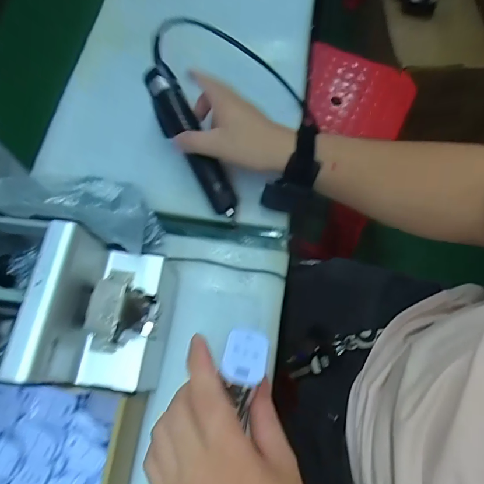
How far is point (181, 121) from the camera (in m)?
0.421
